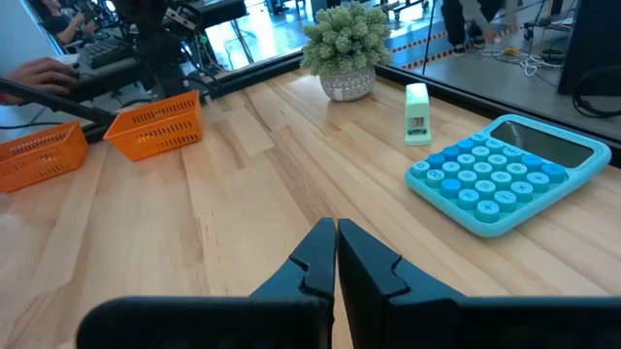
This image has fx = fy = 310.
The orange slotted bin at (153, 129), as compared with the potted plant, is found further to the left in the image.
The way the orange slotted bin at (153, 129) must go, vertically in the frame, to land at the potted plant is up.
